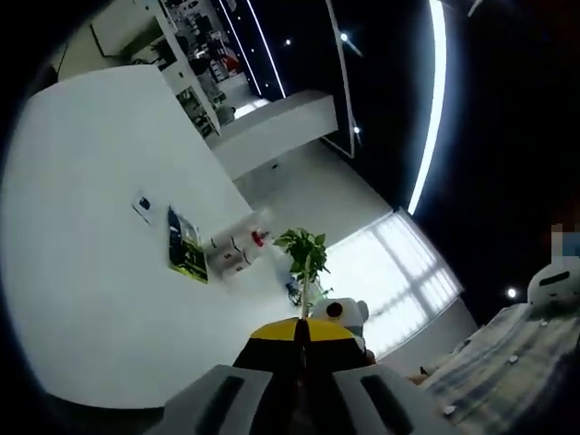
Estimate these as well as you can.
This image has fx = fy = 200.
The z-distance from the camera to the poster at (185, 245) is 350 mm.
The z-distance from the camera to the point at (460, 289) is 1918 mm.
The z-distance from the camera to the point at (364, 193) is 3015 mm.
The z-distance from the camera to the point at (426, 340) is 1760 mm.
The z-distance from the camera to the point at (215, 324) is 298 mm.
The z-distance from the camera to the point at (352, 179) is 3224 mm.
